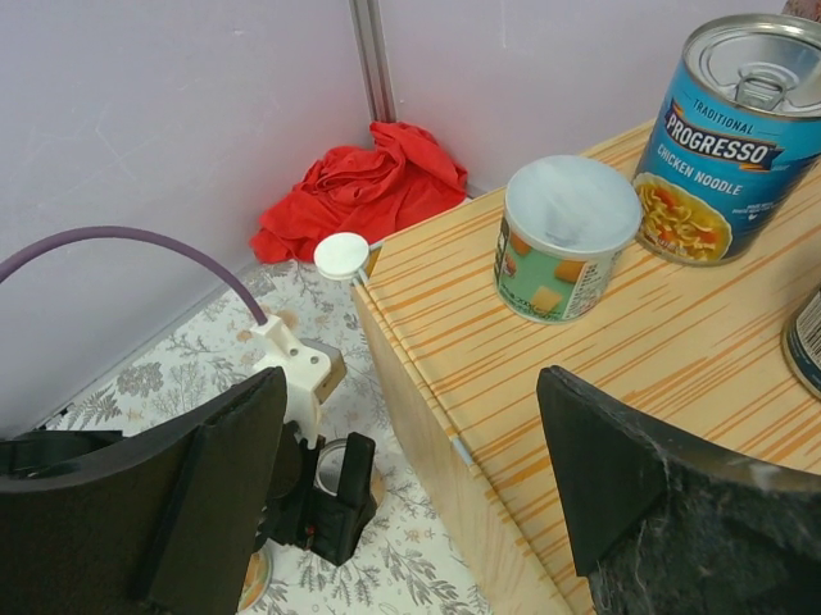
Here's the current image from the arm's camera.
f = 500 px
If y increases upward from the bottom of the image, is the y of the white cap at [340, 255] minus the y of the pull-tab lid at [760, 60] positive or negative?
negative
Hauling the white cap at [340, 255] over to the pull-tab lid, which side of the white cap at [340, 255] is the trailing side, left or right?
left
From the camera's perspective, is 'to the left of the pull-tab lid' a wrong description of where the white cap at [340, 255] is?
no
